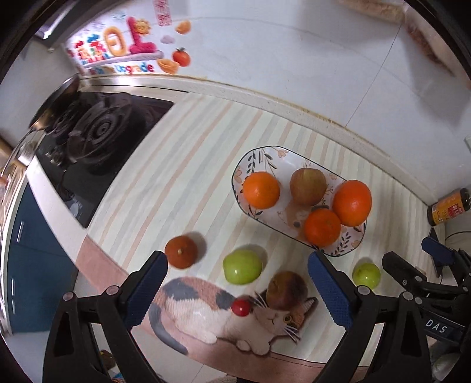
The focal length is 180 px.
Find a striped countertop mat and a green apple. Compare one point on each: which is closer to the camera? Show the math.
Striped countertop mat: pixel (182, 165), depth: about 36.2 cm
Green apple: pixel (242, 267), depth: about 24.8 cm
Compare the depths: 24.8 < 36.2
Answer: green apple
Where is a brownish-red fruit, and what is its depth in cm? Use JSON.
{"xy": [287, 290], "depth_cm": 22.3}
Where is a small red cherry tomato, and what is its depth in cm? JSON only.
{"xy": [240, 308], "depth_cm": 24.6}
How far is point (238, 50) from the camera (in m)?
0.289
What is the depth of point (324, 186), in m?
0.278
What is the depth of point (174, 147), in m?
0.378
